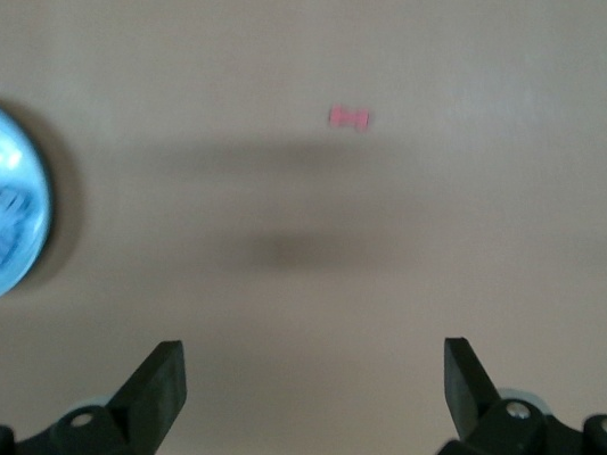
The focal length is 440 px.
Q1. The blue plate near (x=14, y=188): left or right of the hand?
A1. Left

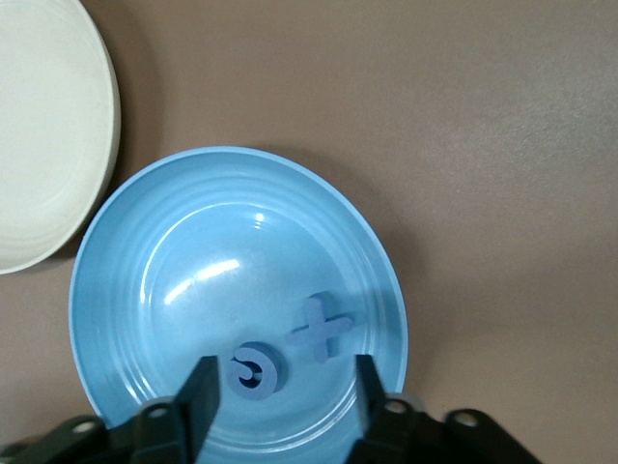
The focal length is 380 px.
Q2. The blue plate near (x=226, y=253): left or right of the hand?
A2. Left

